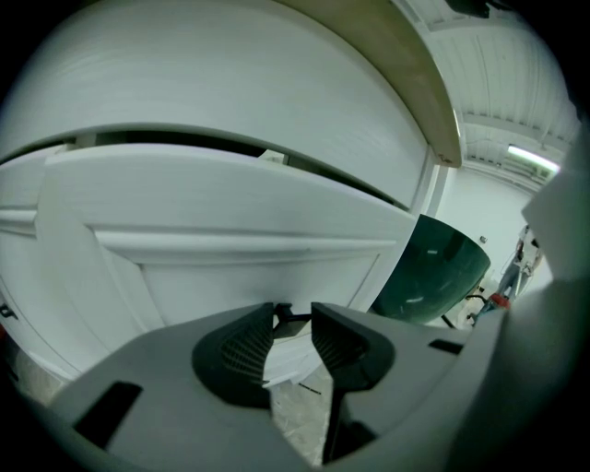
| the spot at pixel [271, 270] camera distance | 9.6 cm |
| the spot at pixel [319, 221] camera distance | 9.4 cm |
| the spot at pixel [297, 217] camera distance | 8.6 cm |
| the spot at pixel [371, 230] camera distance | 11.4 cm |
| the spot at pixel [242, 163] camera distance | 6.2 cm |
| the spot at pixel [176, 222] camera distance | 6.0 cm |
